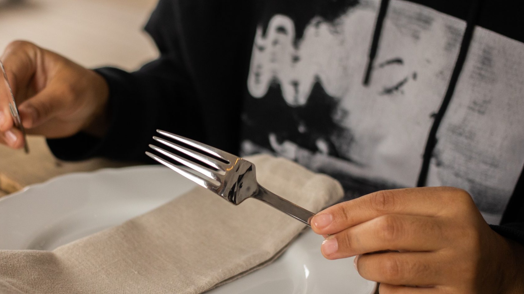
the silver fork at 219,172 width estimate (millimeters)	26
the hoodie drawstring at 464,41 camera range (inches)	28
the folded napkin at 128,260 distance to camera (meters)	0.56
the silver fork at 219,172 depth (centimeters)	56
